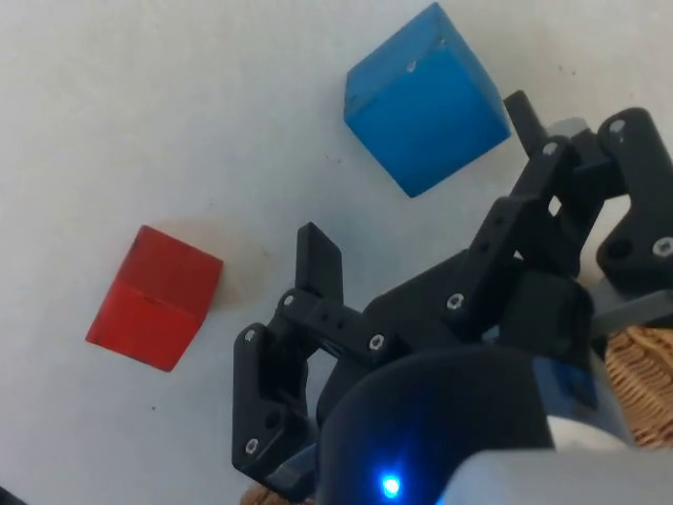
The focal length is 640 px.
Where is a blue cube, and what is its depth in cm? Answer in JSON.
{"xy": [427, 100], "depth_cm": 24.6}
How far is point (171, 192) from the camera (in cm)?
33.9
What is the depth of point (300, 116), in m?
0.308
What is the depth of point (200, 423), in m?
0.462
